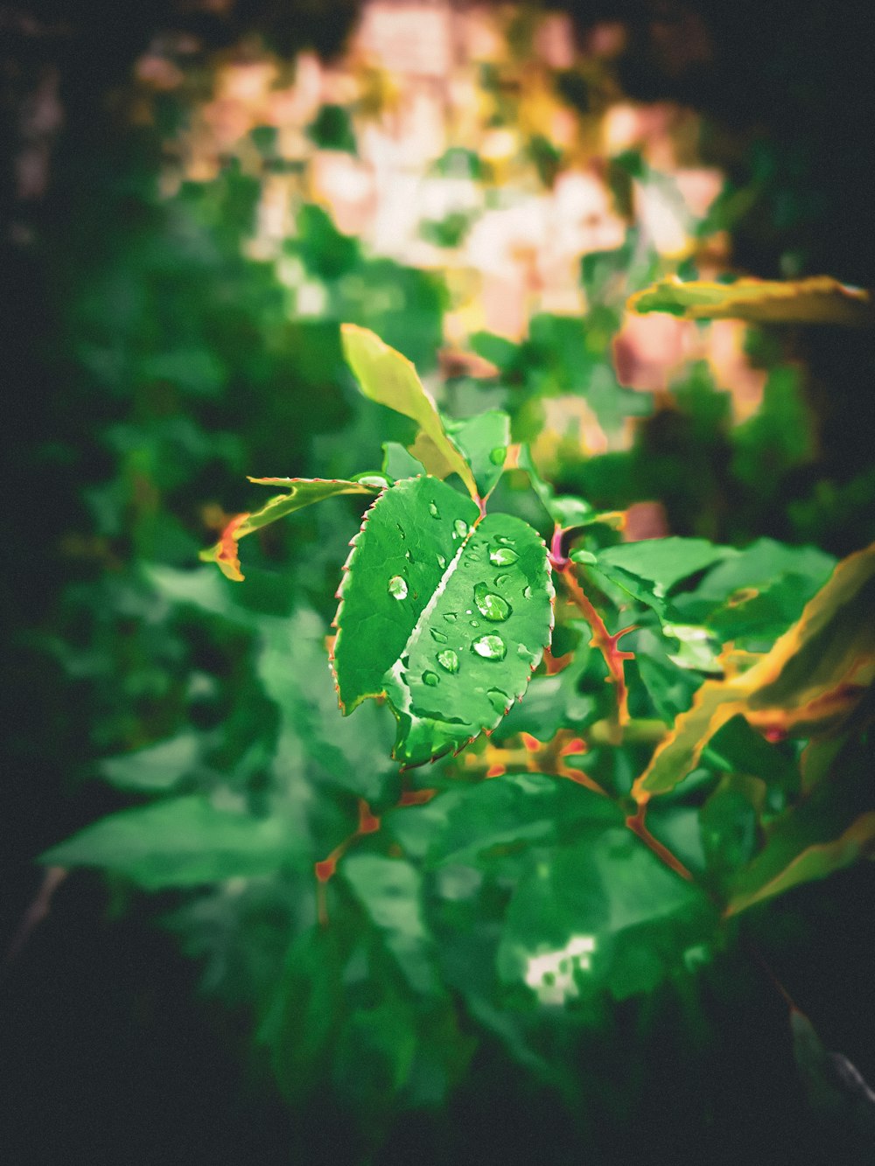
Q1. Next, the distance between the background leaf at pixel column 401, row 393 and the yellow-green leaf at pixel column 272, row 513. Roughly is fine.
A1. Looks like 3cm.

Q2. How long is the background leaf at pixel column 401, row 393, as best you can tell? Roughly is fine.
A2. It's 4cm long.

